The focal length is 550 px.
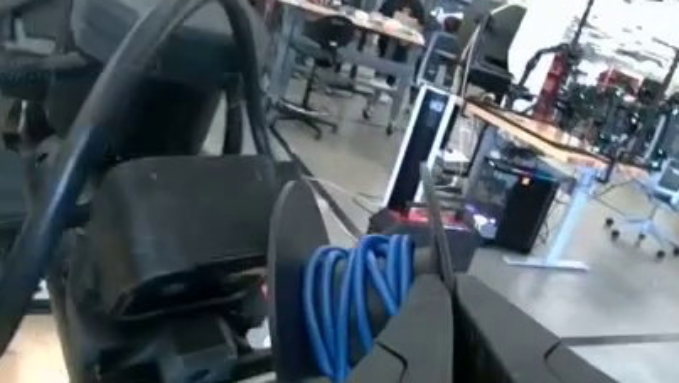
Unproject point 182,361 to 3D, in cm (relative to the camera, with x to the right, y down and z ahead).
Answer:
(-4.7, 5.2, 16.9)

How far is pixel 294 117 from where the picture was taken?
4802 mm

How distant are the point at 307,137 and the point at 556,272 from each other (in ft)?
7.360

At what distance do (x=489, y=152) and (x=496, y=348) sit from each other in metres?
3.590

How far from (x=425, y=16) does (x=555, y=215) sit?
245.0 cm

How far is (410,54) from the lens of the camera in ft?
16.022

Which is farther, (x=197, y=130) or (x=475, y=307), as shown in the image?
(x=197, y=130)

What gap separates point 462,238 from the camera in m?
2.451

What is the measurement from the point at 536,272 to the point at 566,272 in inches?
11.21

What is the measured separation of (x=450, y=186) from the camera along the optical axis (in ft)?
12.003

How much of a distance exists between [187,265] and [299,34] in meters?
4.676

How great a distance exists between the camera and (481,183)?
137.74 inches

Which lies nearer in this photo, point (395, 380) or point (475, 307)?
point (395, 380)

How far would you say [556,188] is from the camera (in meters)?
3.258

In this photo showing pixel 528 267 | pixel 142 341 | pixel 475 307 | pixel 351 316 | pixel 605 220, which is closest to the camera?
pixel 475 307

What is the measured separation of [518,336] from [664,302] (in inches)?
154.09

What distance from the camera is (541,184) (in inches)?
128.54

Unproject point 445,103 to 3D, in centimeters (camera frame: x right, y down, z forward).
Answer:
(50.7, -41.5, 255.0)

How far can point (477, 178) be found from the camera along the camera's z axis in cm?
349.4

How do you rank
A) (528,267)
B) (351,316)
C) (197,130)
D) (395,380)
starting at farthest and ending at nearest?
(528,267), (197,130), (351,316), (395,380)

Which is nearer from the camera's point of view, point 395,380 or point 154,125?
point 395,380

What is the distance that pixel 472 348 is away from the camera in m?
0.079

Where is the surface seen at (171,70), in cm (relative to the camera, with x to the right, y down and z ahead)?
(-5.3, -3.8, 17.9)
